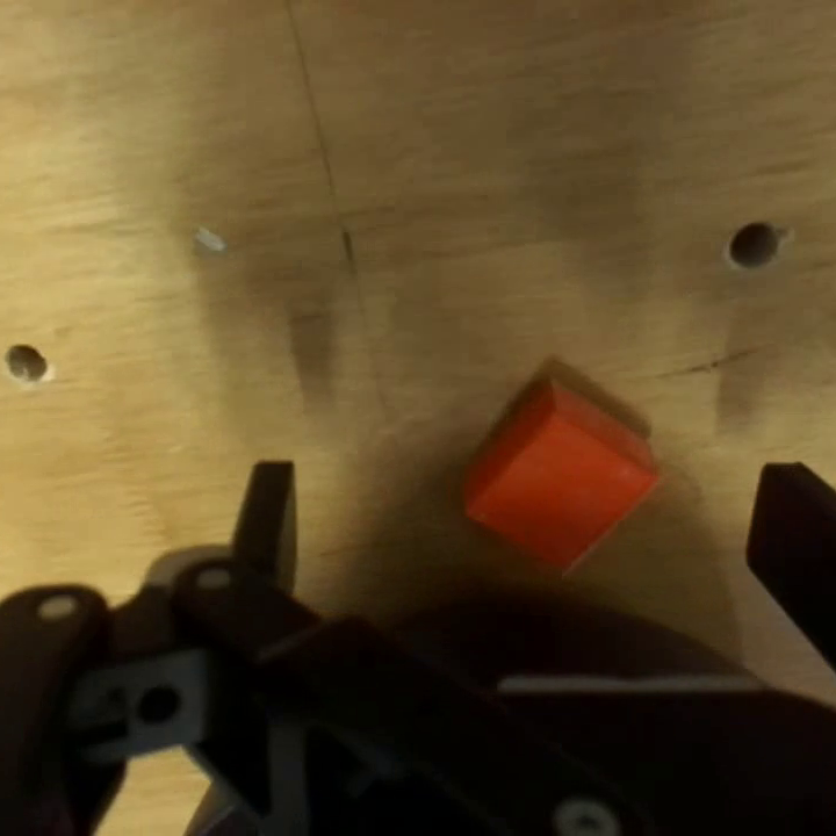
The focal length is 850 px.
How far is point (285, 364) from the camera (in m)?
0.191
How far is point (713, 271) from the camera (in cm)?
17.3
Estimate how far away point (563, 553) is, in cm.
19.0
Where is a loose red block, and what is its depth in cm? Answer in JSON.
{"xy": [562, 482], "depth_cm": 18.1}
